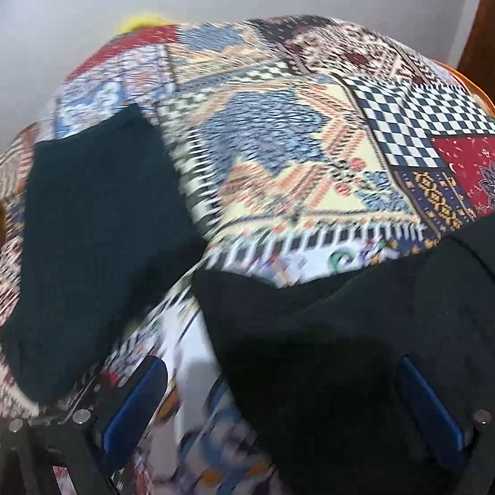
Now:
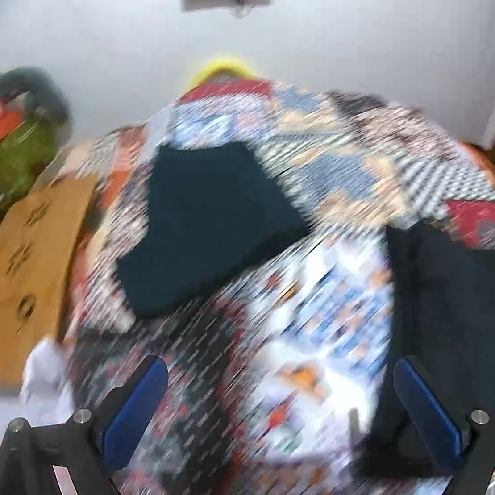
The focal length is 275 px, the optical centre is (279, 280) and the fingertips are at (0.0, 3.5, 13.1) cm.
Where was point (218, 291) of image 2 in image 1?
[110, 353]
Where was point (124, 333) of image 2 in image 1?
[36, 416]
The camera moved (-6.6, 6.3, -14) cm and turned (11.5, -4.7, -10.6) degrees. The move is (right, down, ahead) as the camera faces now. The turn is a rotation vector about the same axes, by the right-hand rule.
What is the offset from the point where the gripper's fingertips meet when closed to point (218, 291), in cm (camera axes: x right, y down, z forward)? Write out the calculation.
Match in image 1: (110, 353)
Lens distortion: too large to triangulate
Depth ≈ 32.3 cm
Right of the camera = (x − centre x) × depth / focal length = (218 − 279) × 32.3 / 275 = -7.2 cm
Down from the camera = (y − centre y) × depth / focal length = (291 − 280) × 32.3 / 275 = 1.3 cm
From the fingertips = (right, down, depth) − fingertips = (-7.2, 1.3, 32.3) − (0.0, 3.5, 13.1) = (-7.2, -2.2, 19.2) cm
Between the fingers? no
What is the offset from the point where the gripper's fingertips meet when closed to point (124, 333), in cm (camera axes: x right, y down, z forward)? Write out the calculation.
Match in image 1: (36, 416)
Lens distortion: too large to triangulate
Depth ≈ 29.0 cm
Right of the camera ≈ -18.7 cm
Down from the camera ≈ 6.3 cm
From the fingertips = (right, down, depth) − fingertips = (-18.7, 6.3, 29.0) − (0.0, 3.5, 13.1) = (-18.7, 2.8, 15.9) cm
Between the fingers? no
